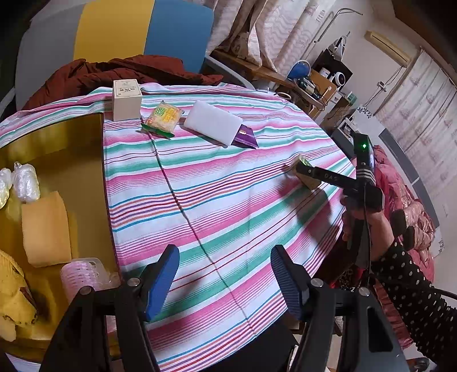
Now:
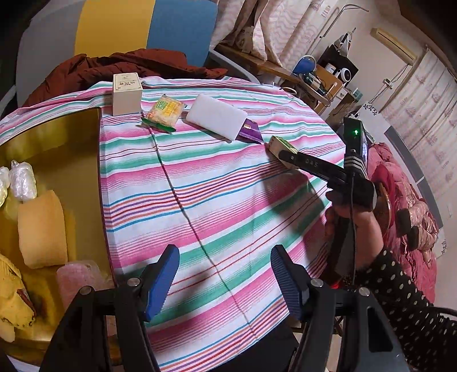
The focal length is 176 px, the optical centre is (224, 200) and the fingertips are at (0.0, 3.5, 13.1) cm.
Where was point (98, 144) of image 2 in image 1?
[101, 148]
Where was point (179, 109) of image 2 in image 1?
[177, 115]
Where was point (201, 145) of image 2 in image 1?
[199, 150]
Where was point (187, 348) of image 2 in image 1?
[186, 344]
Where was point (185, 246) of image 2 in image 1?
[185, 245]
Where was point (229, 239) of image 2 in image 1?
[226, 239]
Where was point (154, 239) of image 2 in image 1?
[155, 238]
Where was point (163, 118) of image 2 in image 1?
[162, 124]
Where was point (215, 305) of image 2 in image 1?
[214, 301]
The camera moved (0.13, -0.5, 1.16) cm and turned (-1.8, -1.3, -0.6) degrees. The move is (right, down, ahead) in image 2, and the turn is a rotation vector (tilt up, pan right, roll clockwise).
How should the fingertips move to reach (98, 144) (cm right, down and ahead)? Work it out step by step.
In image 1: (101, 148)
Lens distortion: too large to triangulate
Estimated depth ≈ 14.1 cm
Right of the camera ≈ -13.0 cm
Down from the camera ≈ -5.7 cm
Offset = (right, down, depth) − fingertips = (-13.0, -5.7, 14.1) − (0.0, 3.5, 13.1) = (-13.0, -9.2, 1.0) cm
Is that point where the fingertips would close? no
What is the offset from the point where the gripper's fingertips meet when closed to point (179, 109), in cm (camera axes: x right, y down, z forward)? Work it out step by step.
In image 1: (177, 115)
Lens distortion: too large to triangulate
Estimated depth ≈ 28.5 cm
Right of the camera ≈ -8.2 cm
Down from the camera ≈ -16.6 cm
Offset = (right, down, depth) − fingertips = (-8.2, -16.6, 28.5) − (0.0, 3.5, 13.1) = (-8.2, -20.1, 15.4) cm
Is that point where the fingertips would close? no
